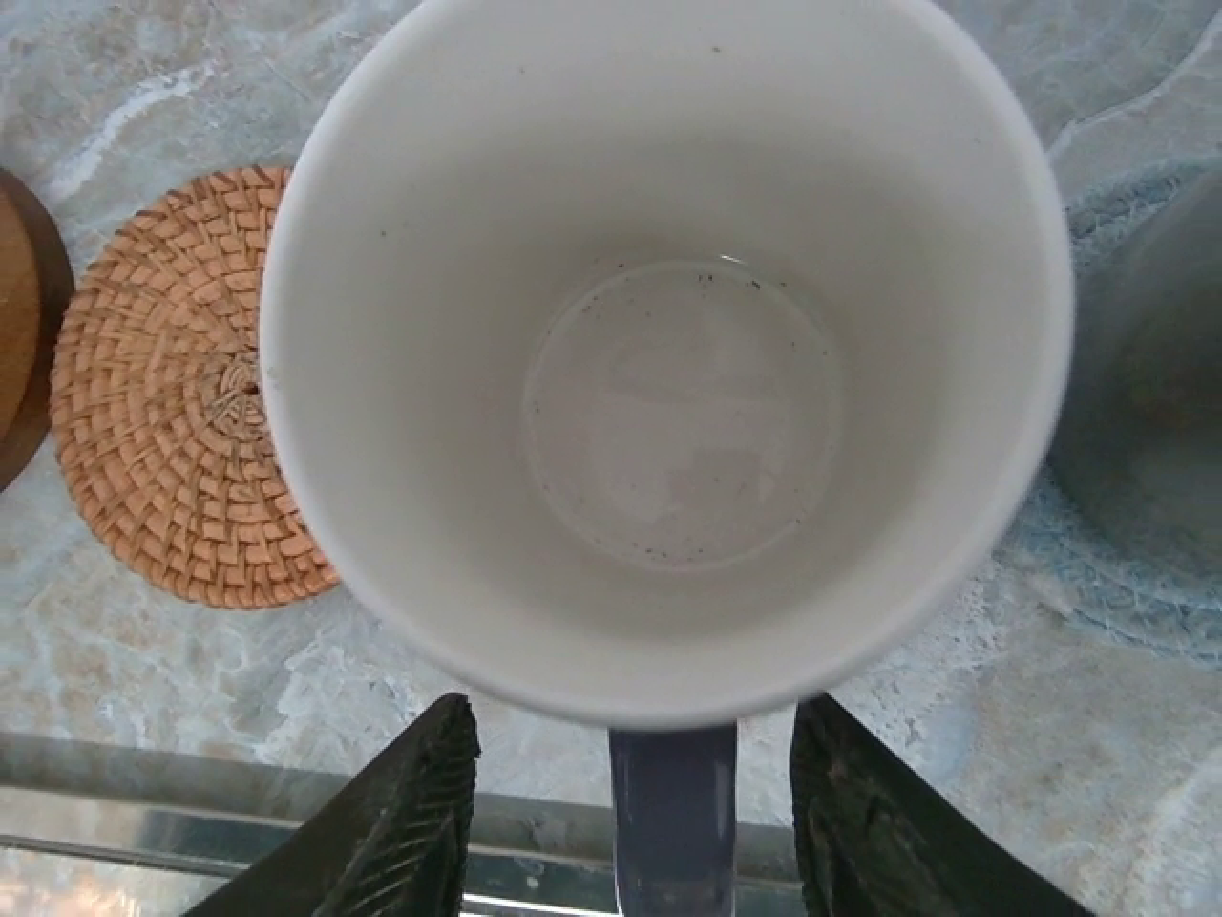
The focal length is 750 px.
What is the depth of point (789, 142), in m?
0.092
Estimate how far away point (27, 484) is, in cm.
19.2
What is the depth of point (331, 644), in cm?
17.8
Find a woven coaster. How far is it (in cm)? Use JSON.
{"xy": [163, 409], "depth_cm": 18.3}
